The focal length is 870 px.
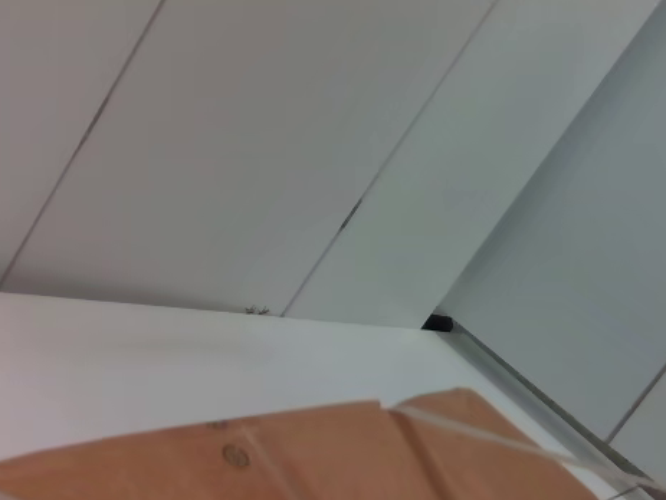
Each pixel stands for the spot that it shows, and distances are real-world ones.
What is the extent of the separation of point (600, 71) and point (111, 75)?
2.516 ft

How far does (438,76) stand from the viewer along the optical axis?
3.317 ft

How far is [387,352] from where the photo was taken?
125.4 cm

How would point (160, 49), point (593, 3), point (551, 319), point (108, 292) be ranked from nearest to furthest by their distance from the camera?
point (160, 49), point (108, 292), point (593, 3), point (551, 319)

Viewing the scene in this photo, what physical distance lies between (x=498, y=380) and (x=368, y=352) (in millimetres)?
285

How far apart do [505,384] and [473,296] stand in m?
0.150

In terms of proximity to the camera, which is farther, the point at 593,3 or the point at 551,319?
the point at 551,319

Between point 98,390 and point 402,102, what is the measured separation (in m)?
0.471

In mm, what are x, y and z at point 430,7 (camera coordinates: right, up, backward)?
(103, 256, -927)

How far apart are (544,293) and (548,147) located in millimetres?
224

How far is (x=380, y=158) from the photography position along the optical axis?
104.8cm

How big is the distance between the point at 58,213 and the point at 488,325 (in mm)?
801

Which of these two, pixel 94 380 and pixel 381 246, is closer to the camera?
pixel 94 380

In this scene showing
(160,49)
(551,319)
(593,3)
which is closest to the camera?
(160,49)

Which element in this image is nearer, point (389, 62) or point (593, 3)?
point (389, 62)

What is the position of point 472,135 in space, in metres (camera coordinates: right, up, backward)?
(0.183, 0.150, -1.143)

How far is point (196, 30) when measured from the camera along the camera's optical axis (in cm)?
76.4

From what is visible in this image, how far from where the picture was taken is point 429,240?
125.4cm

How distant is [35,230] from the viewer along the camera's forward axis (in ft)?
2.627

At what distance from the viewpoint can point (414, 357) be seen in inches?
51.23

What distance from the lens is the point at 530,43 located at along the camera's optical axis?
1.089m

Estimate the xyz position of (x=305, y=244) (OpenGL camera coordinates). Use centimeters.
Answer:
(-3.3, 0.6, -106.7)

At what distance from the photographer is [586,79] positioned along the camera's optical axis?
123.7 cm
